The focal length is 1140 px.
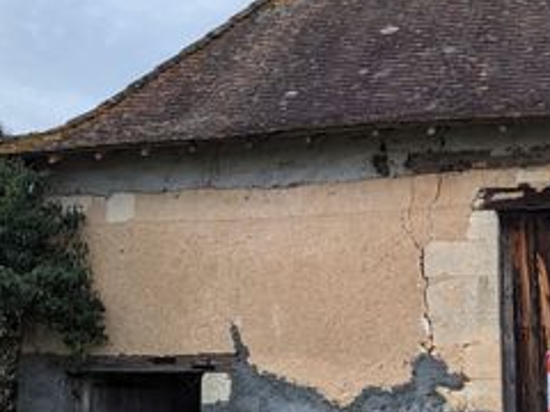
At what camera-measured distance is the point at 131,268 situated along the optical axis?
10252 millimetres

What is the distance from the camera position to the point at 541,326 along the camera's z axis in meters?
8.69

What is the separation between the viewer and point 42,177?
34.9ft

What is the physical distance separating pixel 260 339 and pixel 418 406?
4.91 ft

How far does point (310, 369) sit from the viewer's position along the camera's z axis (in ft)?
30.7

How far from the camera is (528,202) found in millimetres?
8773

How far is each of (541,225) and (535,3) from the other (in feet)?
9.23

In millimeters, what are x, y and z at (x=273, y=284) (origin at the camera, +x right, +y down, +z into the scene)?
(2, 658, 9600)

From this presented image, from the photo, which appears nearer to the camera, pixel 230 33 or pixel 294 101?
pixel 294 101

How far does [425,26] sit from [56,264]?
400 cm

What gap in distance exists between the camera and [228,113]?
1013 centimetres

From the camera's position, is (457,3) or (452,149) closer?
(452,149)

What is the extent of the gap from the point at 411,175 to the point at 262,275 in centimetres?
153

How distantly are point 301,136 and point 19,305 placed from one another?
9.07ft

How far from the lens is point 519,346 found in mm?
8730

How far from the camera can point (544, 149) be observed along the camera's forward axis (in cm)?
878

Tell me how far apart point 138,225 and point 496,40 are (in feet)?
11.7

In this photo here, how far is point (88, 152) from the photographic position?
10233mm

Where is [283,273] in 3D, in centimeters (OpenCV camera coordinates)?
(8, 56, 958)

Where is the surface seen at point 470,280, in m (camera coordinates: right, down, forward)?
(1.54, 0.59, 8.88)

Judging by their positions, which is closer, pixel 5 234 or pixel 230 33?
pixel 5 234
